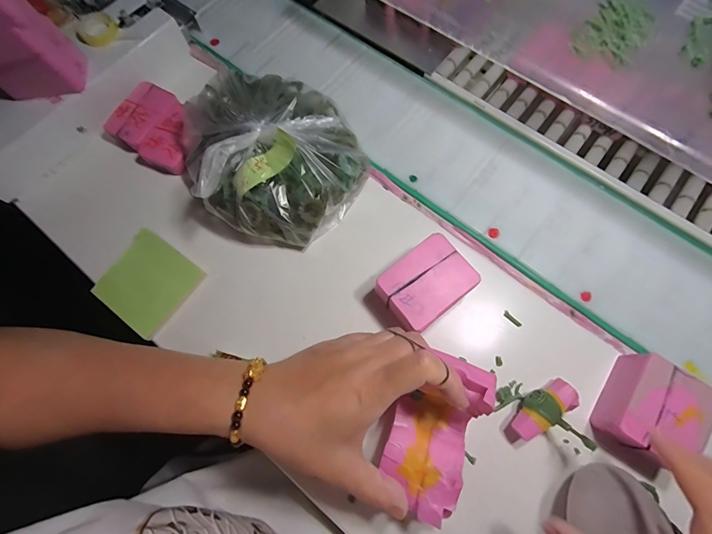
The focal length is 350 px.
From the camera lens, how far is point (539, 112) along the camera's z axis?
37.7cm

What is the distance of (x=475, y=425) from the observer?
0.29 m

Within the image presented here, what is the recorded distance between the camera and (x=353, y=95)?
14.85 inches

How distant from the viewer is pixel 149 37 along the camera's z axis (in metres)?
0.37

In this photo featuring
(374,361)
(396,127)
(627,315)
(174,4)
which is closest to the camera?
(374,361)

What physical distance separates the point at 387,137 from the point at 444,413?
10.49 inches

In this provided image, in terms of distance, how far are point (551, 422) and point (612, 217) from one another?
196 mm

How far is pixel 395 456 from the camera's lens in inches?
9.82

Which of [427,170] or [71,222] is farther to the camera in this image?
[71,222]

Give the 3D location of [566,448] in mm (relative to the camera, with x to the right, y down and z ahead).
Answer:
(170, 146, 282)

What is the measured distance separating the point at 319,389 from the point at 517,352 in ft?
0.60

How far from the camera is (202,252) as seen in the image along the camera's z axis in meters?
0.34

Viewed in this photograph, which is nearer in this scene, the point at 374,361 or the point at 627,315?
the point at 374,361

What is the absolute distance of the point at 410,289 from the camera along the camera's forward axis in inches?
11.19

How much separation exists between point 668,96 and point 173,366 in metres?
0.50

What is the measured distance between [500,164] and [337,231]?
0.18 metres

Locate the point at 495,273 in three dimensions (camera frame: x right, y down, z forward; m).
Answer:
(0.131, 0.006, 0.326)

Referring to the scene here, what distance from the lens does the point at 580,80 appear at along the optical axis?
363mm

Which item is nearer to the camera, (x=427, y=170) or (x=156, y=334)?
(x=156, y=334)

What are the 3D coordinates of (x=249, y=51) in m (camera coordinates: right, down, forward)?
(-0.122, -0.248, 0.401)

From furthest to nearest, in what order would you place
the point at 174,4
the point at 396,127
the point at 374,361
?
the point at 174,4
the point at 396,127
the point at 374,361

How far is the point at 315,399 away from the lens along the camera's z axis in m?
0.22

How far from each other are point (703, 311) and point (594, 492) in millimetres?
189
